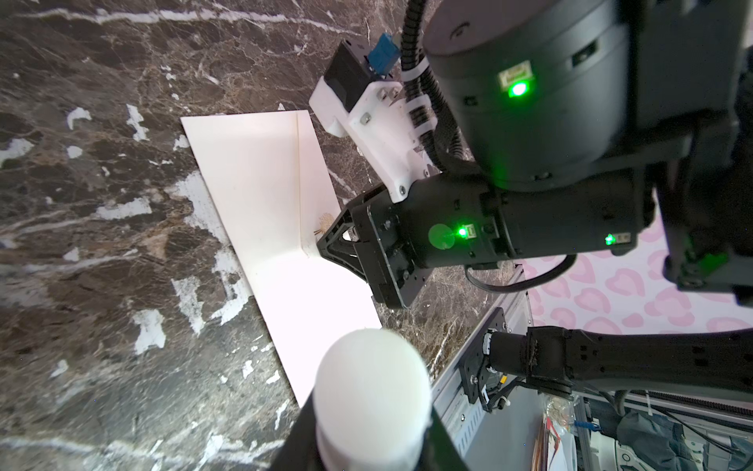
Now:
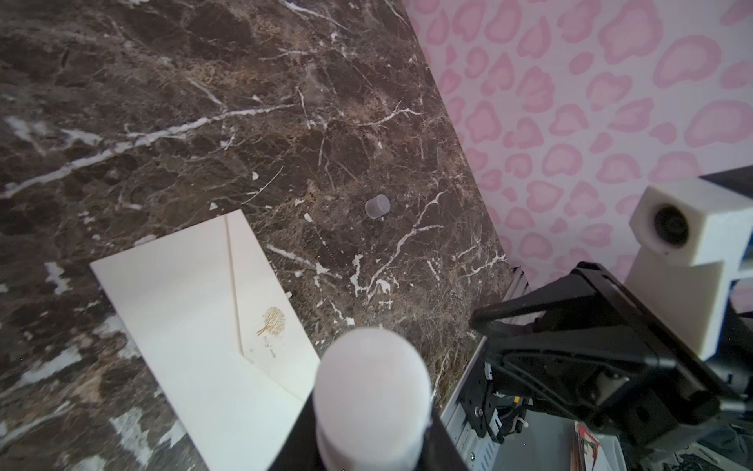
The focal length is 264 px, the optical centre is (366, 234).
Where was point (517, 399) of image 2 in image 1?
[504, 379]
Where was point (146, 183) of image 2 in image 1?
[224, 60]
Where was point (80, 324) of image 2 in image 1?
[154, 177]
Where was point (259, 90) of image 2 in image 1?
[333, 8]
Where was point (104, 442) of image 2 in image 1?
[164, 299]
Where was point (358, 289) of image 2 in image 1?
hidden
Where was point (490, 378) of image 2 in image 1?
[486, 353]
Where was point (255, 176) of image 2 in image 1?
hidden
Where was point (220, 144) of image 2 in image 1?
[294, 48]
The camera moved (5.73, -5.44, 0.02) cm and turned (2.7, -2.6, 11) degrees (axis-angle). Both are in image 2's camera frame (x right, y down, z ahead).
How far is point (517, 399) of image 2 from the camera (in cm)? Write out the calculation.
Same point in image 1: (504, 379)
Lens distortion: small, but non-square pixels can throw off triangulation
Estimated depth ≈ 47.8 cm
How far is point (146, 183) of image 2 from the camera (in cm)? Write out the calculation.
Same point in image 1: (224, 60)
Lens distortion: small, but non-square pixels can throw off triangulation
Estimated depth ≈ 21.1 cm
